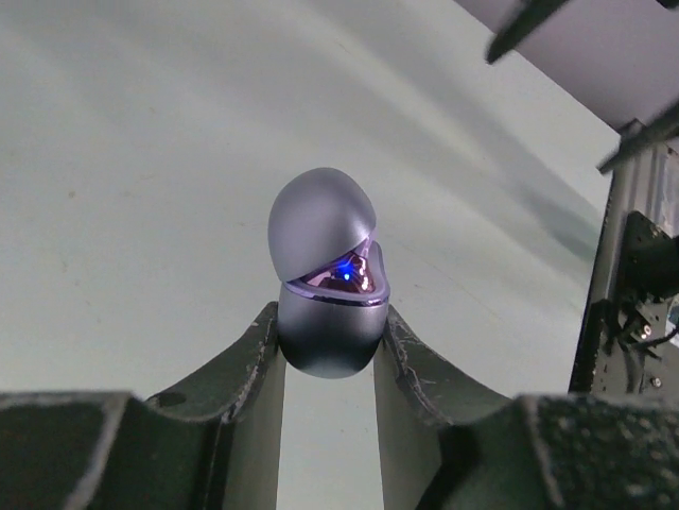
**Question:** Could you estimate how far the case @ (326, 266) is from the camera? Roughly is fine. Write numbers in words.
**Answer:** Eleven centimetres.

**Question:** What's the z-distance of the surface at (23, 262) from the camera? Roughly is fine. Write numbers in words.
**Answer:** Thirty centimetres.

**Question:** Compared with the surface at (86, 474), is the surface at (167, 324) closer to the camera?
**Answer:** No.

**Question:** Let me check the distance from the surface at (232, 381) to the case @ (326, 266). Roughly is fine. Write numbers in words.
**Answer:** Four centimetres.

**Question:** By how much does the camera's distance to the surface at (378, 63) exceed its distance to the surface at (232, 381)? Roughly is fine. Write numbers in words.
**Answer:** Forty-six centimetres.

